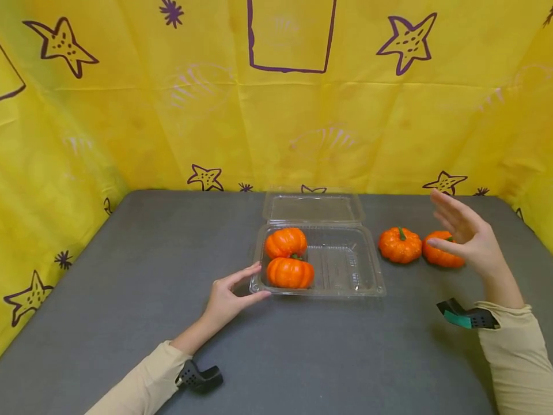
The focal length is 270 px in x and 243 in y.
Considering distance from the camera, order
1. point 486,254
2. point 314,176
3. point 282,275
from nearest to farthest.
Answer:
point 486,254 < point 282,275 < point 314,176

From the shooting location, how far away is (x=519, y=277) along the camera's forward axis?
0.580 meters

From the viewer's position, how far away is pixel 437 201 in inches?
15.09

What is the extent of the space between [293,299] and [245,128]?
0.409 meters

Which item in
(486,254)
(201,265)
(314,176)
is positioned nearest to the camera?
(486,254)

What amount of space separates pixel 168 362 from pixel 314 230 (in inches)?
14.78

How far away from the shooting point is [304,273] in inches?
17.93

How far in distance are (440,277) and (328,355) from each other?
0.276 metres

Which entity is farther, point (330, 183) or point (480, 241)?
point (330, 183)

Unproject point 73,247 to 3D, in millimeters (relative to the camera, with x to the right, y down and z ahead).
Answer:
(-439, 97, 599)

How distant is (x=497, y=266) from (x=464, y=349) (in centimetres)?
18.4

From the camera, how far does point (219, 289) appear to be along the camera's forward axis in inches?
17.15

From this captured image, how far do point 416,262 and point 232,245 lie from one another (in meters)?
0.390

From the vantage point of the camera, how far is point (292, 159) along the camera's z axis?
2.162ft

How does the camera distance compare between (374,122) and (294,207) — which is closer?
(374,122)

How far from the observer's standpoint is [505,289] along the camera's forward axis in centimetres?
32.8

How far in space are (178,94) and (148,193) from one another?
1.106 ft

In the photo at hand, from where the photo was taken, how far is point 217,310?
0.422 metres

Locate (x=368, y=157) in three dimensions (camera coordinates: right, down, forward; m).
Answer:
(0.226, -0.135, 0.646)

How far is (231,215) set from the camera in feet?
2.243

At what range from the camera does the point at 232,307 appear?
427 mm

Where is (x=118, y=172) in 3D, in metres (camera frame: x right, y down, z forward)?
(-0.410, -0.100, 0.714)

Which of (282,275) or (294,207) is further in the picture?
(294,207)
